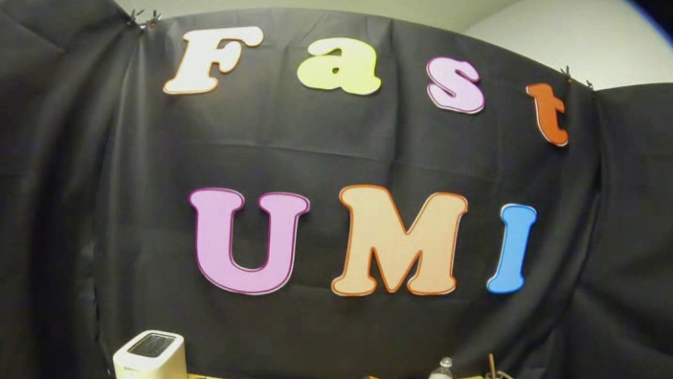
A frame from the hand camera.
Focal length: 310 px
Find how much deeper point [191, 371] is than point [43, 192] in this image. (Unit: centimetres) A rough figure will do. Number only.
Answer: 14
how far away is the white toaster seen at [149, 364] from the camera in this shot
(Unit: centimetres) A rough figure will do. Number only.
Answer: 41
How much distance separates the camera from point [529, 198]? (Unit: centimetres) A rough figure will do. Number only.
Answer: 84
